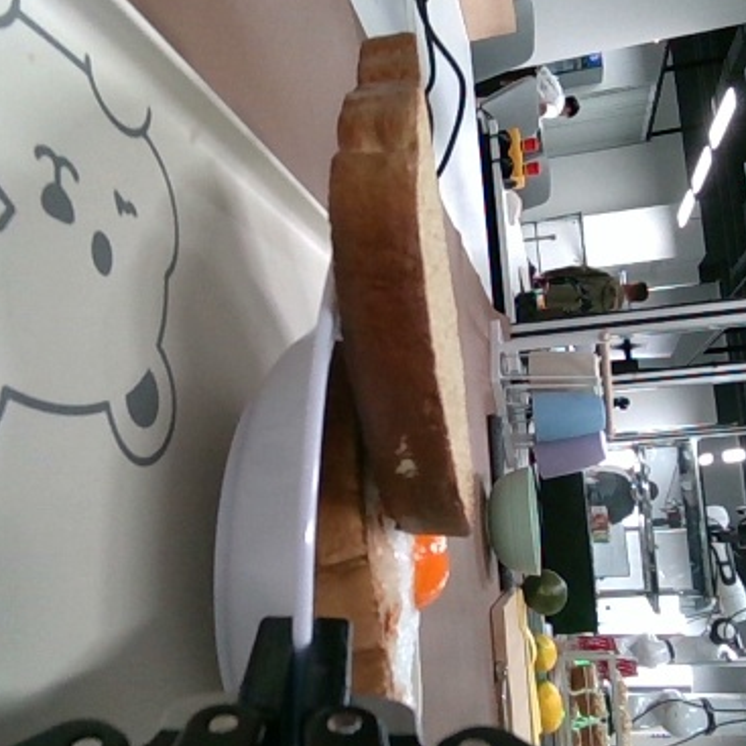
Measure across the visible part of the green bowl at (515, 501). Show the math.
Actual size ~ 11.7 cm
Edge pixels: (514, 472), (514, 570)
Size in the image = 570 - 472 = 98 px
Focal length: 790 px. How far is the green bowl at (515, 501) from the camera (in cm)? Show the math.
Distance = focal length * actual size / size in the image = 790 * 11.7 / 98 = 94.3 cm
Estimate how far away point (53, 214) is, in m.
0.176
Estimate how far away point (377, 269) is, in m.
0.164
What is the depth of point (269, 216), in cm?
31.0
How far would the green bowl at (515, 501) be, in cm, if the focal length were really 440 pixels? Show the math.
Distance = focal length * actual size / size in the image = 440 * 11.7 / 98 = 52.5 cm
